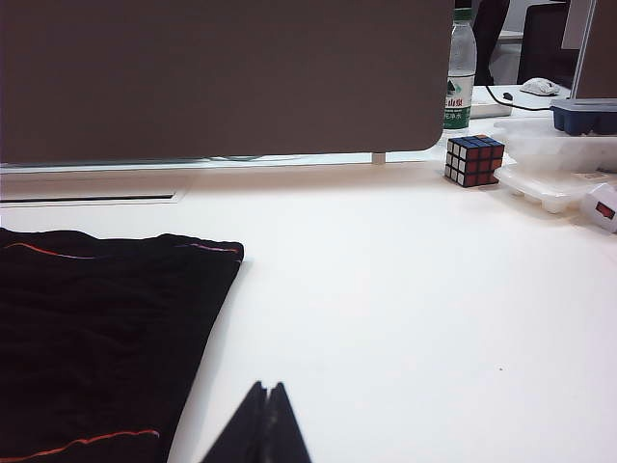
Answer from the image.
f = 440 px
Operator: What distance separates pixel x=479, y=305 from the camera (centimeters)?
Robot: Depth: 38 cm.
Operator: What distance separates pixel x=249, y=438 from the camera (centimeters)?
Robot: Depth: 9 cm.
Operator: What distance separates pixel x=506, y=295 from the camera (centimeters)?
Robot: Depth: 40 cm.
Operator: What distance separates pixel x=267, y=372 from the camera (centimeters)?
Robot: Depth: 32 cm.
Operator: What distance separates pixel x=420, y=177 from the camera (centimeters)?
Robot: Depth: 67 cm.
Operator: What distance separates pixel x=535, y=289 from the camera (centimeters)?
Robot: Depth: 40 cm.
